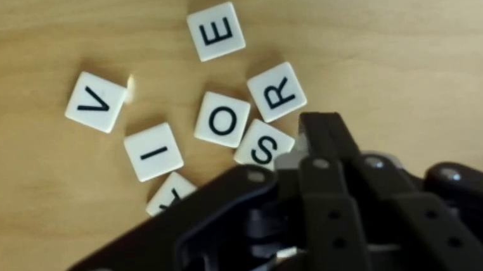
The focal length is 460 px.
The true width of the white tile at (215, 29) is 2 centimeters.
